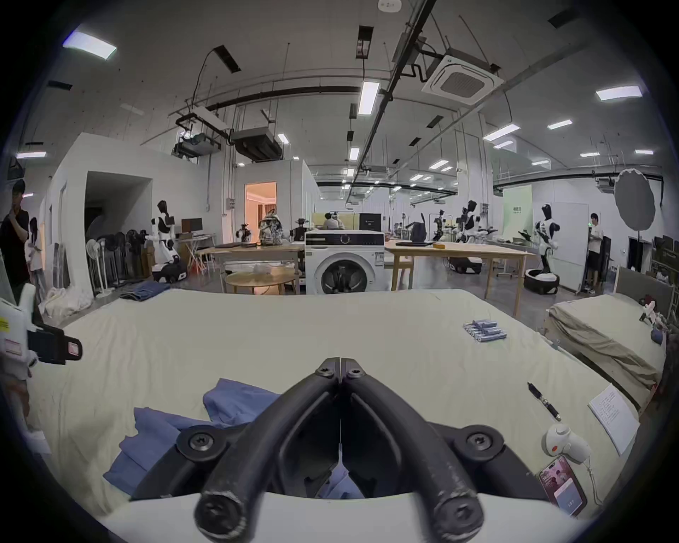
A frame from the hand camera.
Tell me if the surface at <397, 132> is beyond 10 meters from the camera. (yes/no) no
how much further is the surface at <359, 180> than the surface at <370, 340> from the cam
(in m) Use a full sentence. Subtracting the depth of the surface at <370, 340> from that of the surface at <359, 180> gives 7.46 meters.
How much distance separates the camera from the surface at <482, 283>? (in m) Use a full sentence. The surface at <482, 283> lies at roughly 3.11 meters from the camera.
